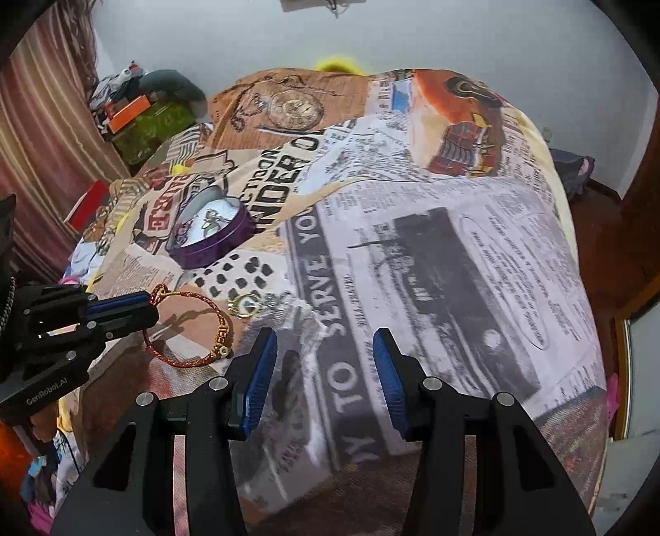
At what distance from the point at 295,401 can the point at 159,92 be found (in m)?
1.750

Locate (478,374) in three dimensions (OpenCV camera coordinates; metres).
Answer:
(0.095, 0.061, 0.124)

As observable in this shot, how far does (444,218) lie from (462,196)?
0.140ft

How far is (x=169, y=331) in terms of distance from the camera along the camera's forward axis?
0.535ft

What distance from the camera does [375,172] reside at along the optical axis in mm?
241

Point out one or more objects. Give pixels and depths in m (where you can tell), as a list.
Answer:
- newspaper-print cloth [413, 248]: 0.189 m
- striped curtain [45, 136]

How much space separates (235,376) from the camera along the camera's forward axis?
0.082m

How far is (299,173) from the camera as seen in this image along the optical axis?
0.299 metres

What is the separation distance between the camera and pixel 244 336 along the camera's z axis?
0.508ft

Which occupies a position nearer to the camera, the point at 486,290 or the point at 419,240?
the point at 486,290

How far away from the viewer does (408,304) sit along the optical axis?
0.538 ft

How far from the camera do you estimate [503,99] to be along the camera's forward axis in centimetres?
38.9

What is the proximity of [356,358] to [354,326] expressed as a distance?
0.022 m

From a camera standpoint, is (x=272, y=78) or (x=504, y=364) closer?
(x=504, y=364)

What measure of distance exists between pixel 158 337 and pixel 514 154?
535 millimetres

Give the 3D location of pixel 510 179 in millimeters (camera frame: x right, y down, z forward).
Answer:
(248, -123, 251)

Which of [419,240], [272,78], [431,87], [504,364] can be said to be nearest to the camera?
[504,364]

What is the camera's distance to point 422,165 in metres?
0.288
